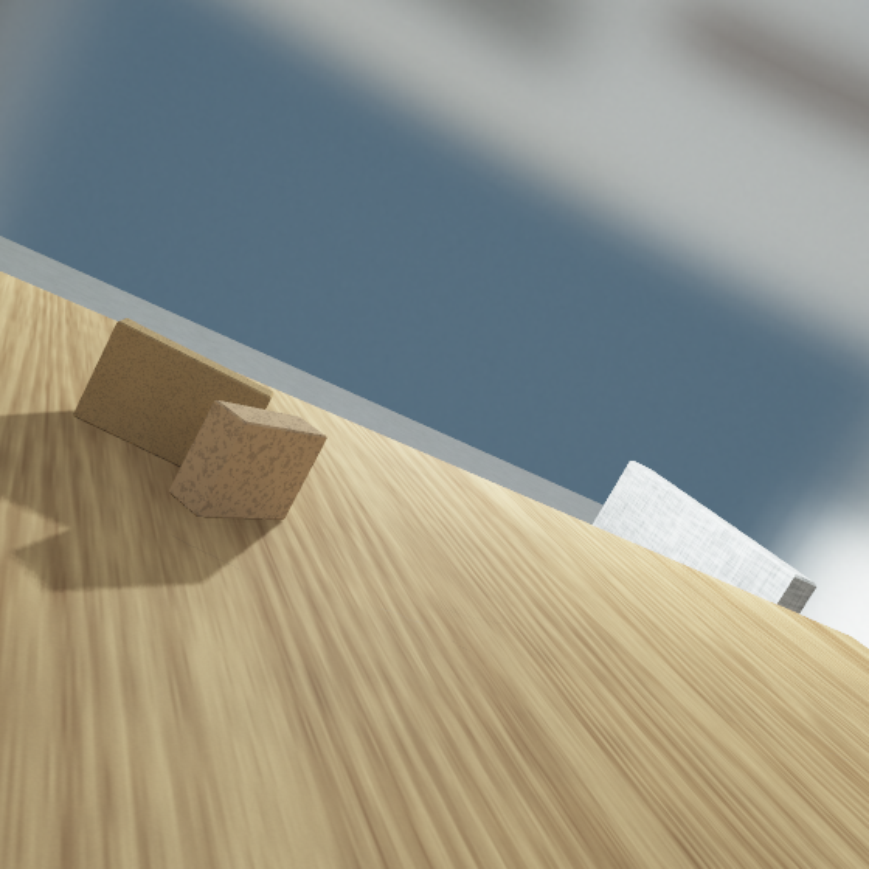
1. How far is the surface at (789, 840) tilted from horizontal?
0 deg
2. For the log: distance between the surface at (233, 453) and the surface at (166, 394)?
0.06 m
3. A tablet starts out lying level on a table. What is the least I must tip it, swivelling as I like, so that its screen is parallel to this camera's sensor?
81 deg
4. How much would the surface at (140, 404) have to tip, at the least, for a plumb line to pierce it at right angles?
90 deg
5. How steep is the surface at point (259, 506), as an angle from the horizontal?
90 deg
